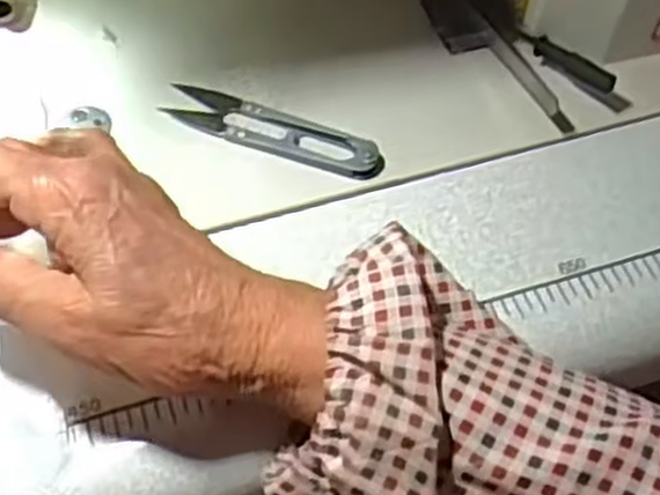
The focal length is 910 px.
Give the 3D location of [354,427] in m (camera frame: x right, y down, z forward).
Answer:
(0.008, 0.058, 0.290)

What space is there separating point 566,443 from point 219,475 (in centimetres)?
12.6

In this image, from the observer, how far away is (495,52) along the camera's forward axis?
439 mm

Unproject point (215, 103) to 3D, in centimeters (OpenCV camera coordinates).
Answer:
(-5.3, -6.7, 42.1)

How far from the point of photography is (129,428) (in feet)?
1.09

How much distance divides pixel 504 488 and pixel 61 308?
0.15 m

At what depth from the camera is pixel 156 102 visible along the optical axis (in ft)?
1.38

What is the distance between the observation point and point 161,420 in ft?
1.10

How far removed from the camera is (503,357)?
12.53 inches

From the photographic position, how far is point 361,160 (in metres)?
0.40

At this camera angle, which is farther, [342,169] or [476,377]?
[342,169]

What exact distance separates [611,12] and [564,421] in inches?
8.27

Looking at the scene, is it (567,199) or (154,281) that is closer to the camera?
(154,281)

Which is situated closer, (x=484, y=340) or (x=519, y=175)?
(x=484, y=340)

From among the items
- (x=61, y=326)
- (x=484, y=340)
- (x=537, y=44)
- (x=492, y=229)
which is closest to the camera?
(x=61, y=326)

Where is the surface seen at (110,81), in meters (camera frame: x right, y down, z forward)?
(-0.103, -0.078, 0.428)

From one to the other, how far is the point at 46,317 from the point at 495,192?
20.1 centimetres

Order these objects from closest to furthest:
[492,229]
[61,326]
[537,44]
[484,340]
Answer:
1. [61,326]
2. [484,340]
3. [492,229]
4. [537,44]

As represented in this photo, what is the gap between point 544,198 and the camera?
1.305 feet

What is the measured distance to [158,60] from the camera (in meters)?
0.43

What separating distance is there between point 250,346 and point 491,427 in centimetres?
8.4

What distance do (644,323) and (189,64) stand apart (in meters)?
0.24

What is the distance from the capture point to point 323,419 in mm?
297
